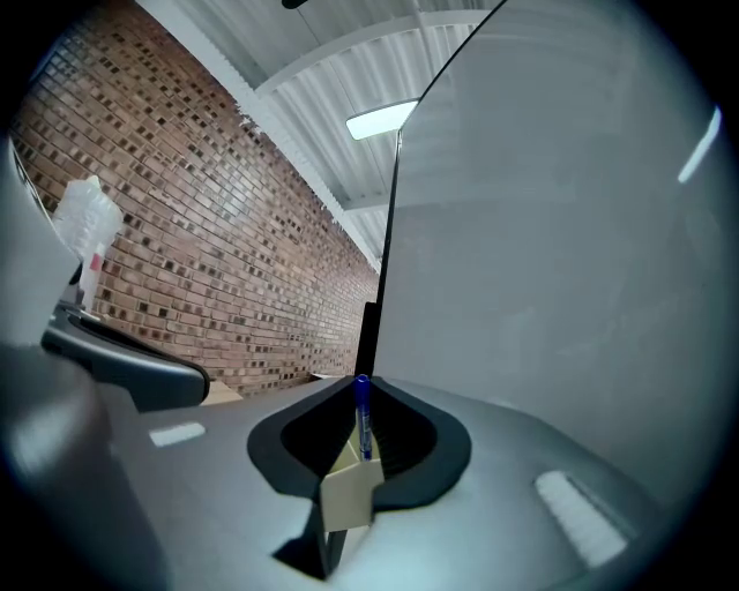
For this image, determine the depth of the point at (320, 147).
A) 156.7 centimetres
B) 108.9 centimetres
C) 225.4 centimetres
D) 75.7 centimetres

A)

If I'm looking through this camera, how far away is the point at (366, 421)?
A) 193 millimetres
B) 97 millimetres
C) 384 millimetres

B)

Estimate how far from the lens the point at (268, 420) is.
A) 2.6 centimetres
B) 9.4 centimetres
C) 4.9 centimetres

C)

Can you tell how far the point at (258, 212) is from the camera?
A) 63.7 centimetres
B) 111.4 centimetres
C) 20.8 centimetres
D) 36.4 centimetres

B)

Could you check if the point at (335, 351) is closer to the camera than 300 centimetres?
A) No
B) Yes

B)

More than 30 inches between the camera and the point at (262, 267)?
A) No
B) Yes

B)

